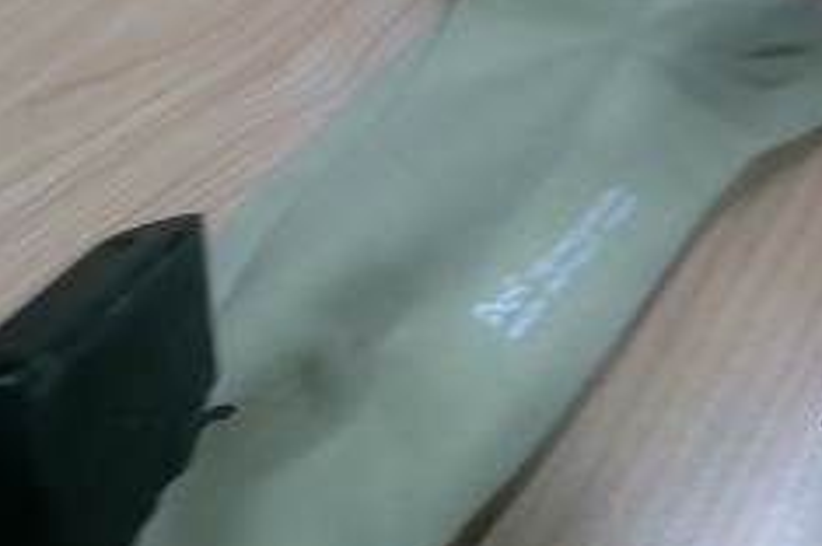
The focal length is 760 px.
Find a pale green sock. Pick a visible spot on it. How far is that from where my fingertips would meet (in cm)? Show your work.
Where the fingertips would meet: at (519, 285), depth ≈ 11.4 cm
Pale green sock: at (442, 260), depth ≈ 16.1 cm
Forward = object depth - fingertip depth = 16.1 - 11.4 = 4.7 cm
Right of the fingertips ≈ -1.2 cm
Down from the fingertips ≈ -0.2 cm
Straight-line distance = √(forward² + right² + down²) = √(4.7² + (-1.2)² + (-0.2)²) = 4.9 cm
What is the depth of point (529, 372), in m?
0.150
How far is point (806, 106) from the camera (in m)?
0.182
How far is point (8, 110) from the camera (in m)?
0.168
